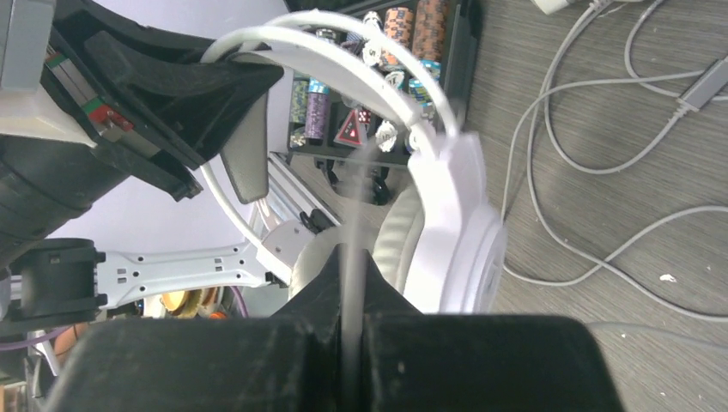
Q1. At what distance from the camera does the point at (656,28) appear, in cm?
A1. 31.1 cm

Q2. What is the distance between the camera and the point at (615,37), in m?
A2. 0.333 m

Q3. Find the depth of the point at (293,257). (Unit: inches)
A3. 10.9 in

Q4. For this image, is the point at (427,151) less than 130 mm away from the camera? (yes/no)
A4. No

